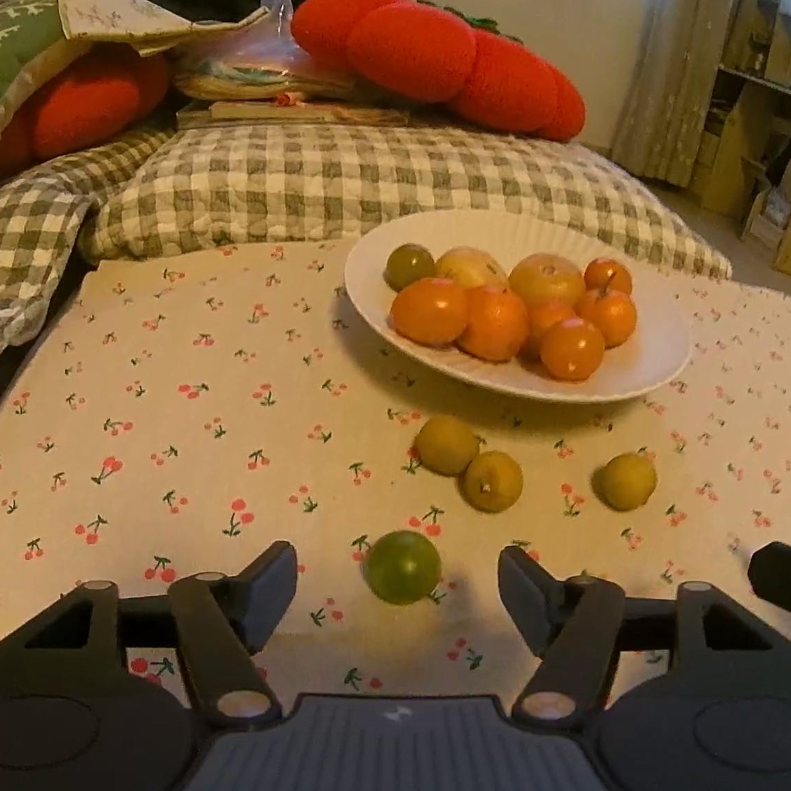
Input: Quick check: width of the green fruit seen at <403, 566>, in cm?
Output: 2.9cm
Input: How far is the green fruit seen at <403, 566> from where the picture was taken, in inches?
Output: 7.2in
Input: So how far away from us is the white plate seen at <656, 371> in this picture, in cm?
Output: 24.6cm
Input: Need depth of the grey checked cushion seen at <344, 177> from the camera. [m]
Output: 0.371m
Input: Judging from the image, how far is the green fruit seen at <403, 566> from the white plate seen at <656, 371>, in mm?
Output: 169mm
